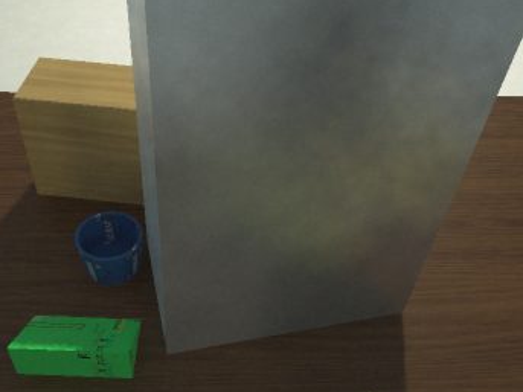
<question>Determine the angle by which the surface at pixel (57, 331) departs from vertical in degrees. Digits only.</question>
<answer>56</answer>
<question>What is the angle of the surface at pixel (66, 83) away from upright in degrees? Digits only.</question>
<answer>90</answer>
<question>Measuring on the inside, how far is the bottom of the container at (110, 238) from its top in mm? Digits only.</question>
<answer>27</answer>
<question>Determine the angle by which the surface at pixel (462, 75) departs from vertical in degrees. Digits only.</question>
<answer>0</answer>
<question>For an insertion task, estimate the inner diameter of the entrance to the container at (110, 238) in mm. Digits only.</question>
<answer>44</answer>
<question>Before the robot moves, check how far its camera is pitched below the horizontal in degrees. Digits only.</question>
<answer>43</answer>
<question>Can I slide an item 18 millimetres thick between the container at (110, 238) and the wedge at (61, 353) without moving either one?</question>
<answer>yes</answer>
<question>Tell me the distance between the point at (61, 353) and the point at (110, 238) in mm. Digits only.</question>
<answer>117</answer>
